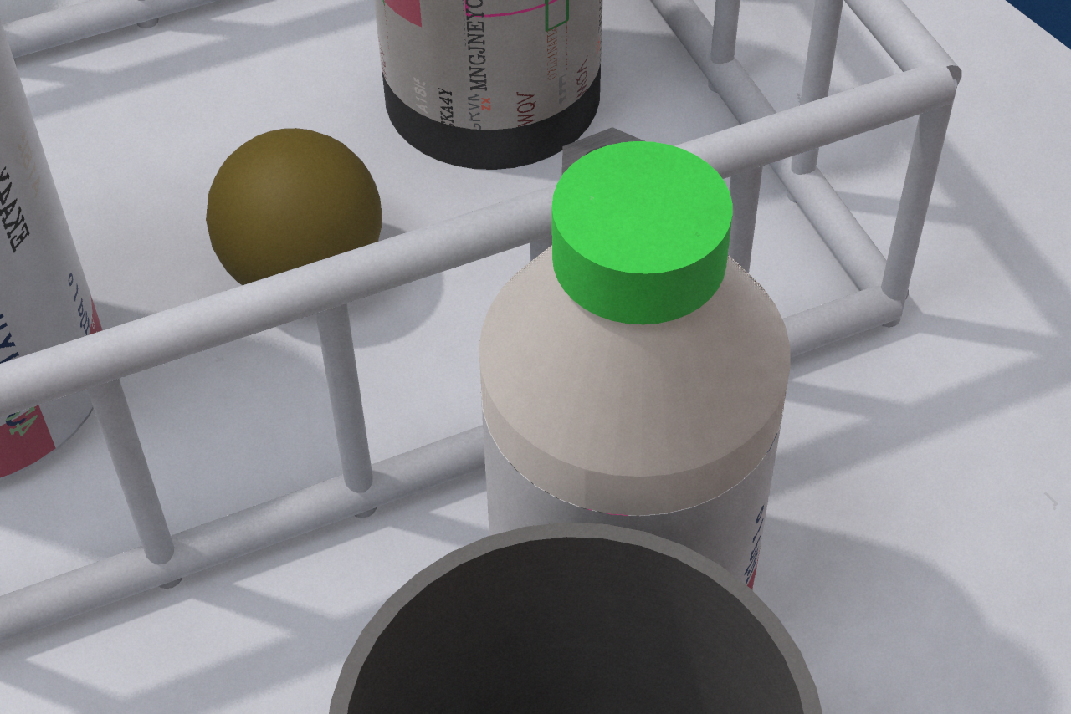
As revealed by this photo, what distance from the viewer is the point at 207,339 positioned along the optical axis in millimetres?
332

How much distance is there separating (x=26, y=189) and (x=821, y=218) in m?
0.196

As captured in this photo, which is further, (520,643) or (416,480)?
(416,480)

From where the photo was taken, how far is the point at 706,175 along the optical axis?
0.967ft

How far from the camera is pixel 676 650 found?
323mm

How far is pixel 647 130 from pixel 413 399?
0.357 feet

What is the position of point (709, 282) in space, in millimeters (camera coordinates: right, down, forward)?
(29, -12, 291)

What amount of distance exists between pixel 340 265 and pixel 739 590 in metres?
0.101

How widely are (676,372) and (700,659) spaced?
5.8 centimetres

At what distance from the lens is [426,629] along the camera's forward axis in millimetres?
307

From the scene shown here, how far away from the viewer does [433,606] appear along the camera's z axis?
11.96 inches

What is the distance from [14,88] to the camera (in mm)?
352

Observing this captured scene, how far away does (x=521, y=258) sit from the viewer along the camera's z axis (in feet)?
1.475

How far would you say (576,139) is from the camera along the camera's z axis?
475 mm

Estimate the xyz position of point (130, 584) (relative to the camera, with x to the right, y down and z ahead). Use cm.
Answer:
(-8.8, 5.0, 38.1)

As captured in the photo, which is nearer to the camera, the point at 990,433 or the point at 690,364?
the point at 690,364

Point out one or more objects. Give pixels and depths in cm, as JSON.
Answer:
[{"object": "ball", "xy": [289, 204], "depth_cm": 40.9}]
